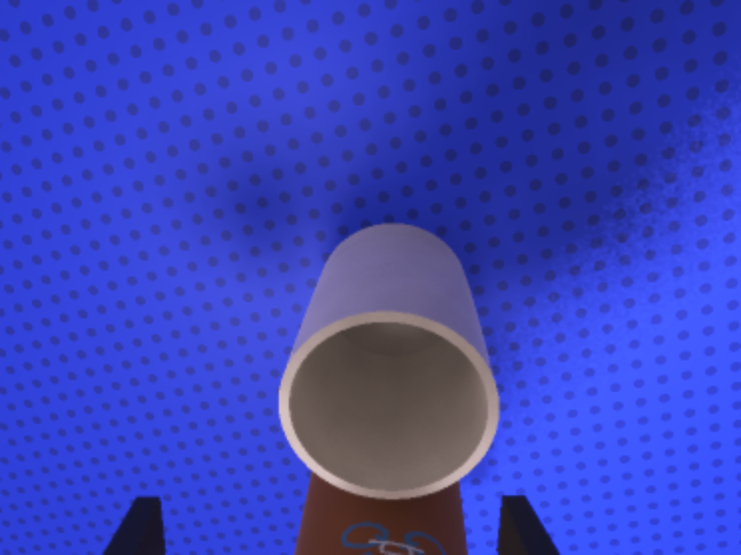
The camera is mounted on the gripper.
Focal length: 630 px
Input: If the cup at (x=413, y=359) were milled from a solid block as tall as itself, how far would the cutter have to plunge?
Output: 7cm
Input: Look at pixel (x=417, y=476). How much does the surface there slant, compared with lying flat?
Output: 89°
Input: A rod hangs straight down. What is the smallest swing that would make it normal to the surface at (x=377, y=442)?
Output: 90°
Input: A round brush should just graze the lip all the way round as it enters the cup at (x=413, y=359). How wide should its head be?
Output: 5cm
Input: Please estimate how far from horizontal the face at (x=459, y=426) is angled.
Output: 90°
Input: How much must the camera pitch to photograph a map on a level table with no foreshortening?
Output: 21°
